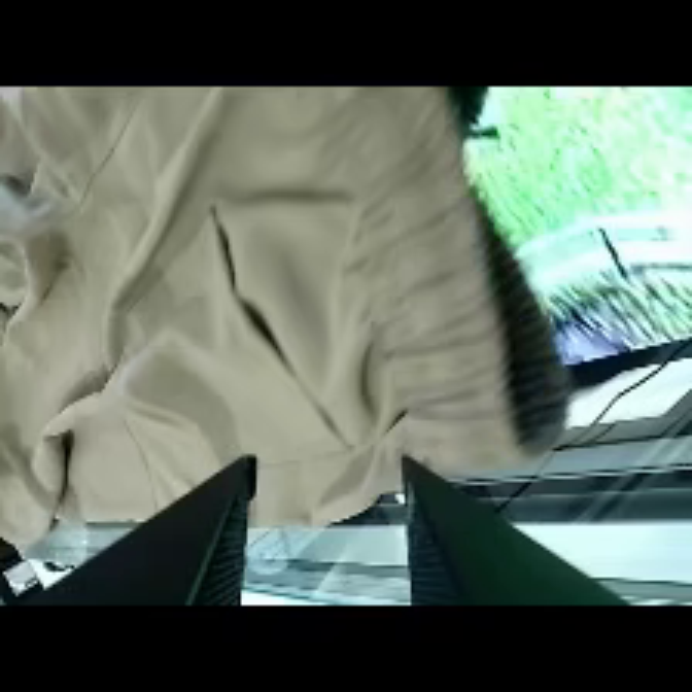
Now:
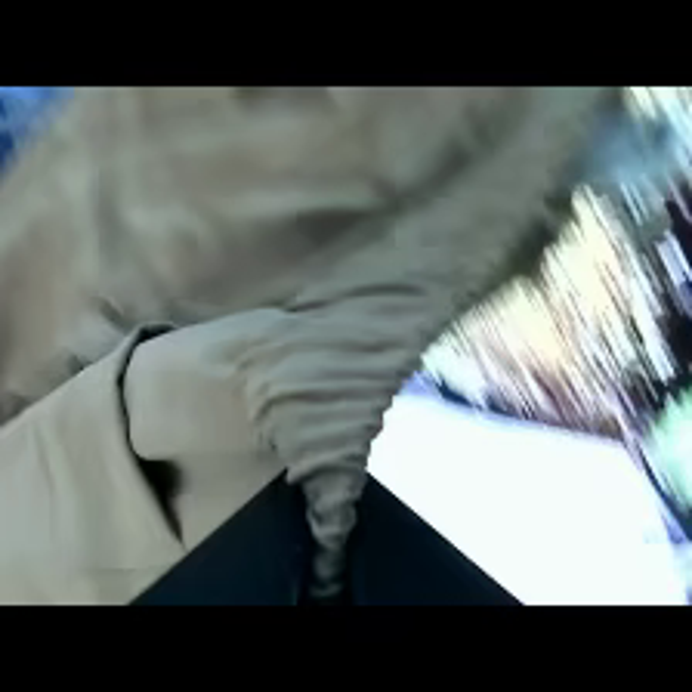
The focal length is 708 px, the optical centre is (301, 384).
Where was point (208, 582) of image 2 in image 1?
on the gripper
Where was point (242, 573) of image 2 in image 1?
on the gripper
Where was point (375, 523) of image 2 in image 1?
on the gripper
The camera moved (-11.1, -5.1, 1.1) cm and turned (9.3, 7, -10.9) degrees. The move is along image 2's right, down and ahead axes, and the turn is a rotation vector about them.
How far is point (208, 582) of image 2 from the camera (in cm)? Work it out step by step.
Same point in image 1: it moves with the camera, so can't triangulate
Estimated depth ≈ 10.6 cm
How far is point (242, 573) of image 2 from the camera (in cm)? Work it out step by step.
Same point in image 1: it moves with the camera, so can't triangulate
Estimated depth ≈ 10.8 cm
